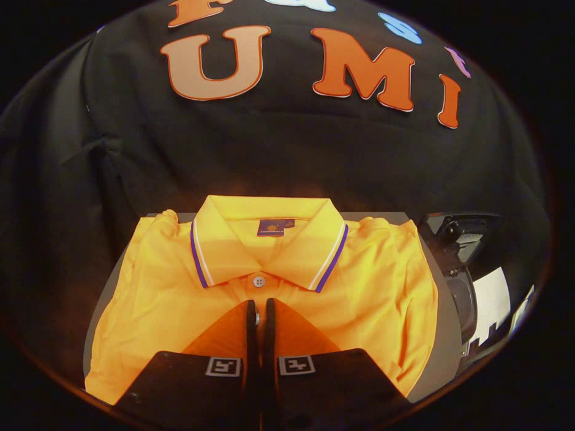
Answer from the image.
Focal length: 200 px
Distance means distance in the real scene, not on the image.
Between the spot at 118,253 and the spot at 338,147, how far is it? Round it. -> 94 centimetres.
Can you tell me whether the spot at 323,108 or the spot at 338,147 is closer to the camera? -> The spot at 323,108.
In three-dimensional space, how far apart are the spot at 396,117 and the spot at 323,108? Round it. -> 28 centimetres.
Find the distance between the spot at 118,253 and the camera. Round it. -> 55 centimetres.
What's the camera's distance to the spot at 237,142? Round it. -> 58 centimetres.
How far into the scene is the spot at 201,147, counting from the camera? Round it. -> 58 centimetres.
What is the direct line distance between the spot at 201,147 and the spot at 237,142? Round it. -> 13 centimetres.
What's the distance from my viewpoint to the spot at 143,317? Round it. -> 11 centimetres.
